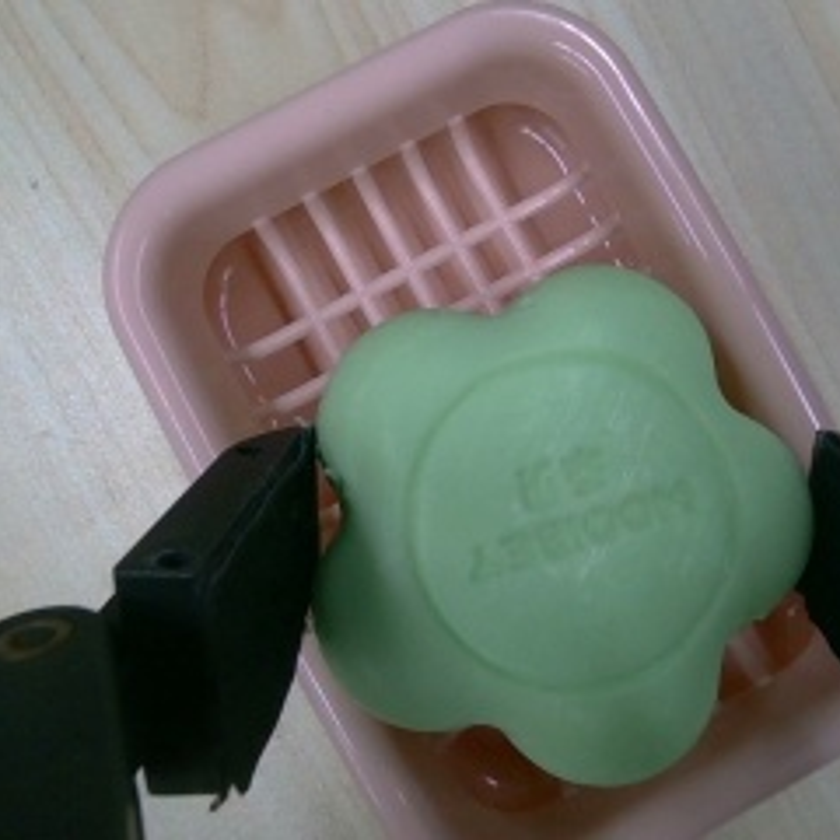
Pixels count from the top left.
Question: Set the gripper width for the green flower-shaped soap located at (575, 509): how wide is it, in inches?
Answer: 1.9 inches

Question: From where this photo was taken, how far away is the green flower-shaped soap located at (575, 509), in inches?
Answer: 2.8 inches

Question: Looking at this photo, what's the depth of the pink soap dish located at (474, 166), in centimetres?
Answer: 11.9 centimetres

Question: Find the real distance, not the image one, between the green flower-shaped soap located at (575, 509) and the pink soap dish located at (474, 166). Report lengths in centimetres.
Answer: 6.8 centimetres

